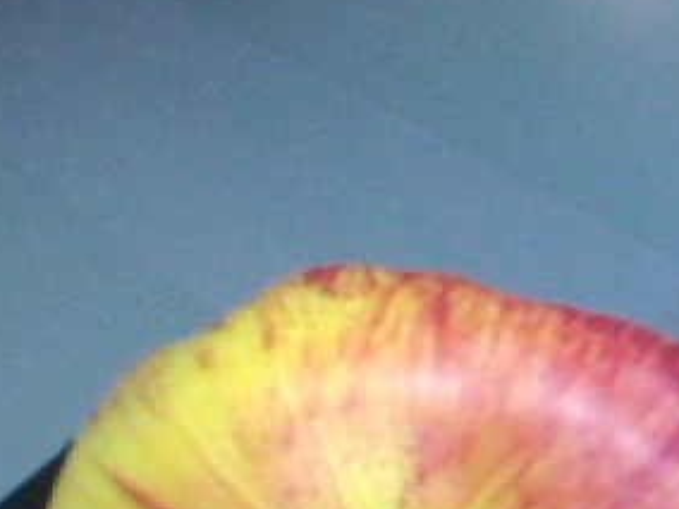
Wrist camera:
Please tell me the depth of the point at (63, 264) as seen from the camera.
About 191 cm.

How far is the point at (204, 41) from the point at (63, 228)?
About 57 cm.

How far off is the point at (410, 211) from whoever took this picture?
About 192 cm.

